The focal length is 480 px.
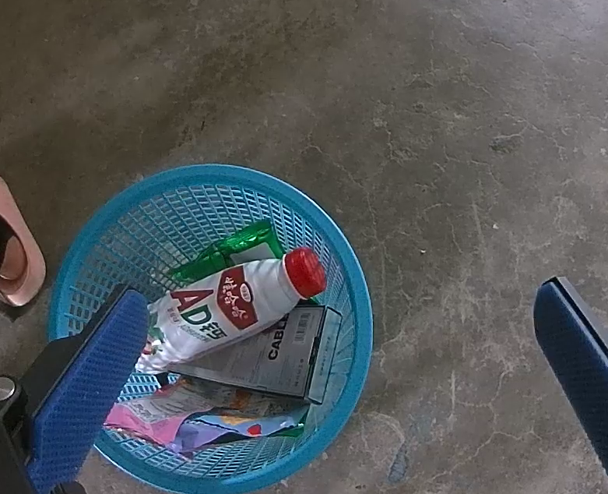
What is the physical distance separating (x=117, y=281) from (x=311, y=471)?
0.28 metres

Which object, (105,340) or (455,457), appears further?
(455,457)

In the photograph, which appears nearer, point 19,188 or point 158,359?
point 158,359

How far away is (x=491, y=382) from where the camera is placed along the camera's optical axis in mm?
491

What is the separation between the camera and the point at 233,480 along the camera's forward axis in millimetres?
298

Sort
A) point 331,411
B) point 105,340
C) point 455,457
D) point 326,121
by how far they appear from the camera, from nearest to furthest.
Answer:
point 105,340, point 331,411, point 455,457, point 326,121

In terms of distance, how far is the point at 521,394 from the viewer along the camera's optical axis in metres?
0.48

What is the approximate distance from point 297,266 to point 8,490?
31.4 centimetres

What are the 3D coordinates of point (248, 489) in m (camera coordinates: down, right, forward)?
(0.165, -0.039, 0.294)

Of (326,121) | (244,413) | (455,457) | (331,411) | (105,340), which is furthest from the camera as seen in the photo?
(326,121)

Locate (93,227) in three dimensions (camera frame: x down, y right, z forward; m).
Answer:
(-0.010, -0.170, 0.363)

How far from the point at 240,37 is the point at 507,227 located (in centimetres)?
46.9

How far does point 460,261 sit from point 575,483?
1.011 ft

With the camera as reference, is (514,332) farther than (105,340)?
Yes

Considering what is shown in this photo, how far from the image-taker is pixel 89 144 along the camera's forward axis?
0.65 m

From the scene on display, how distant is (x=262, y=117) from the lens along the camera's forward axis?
2.045ft

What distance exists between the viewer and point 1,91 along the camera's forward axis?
708 mm

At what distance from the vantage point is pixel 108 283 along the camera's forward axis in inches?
15.77

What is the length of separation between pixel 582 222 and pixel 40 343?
0.71 m

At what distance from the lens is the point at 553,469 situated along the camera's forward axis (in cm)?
44.9

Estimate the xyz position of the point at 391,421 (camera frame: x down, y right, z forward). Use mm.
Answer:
(192, 91, 494)

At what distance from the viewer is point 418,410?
0.49 metres

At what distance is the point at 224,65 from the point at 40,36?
409 millimetres
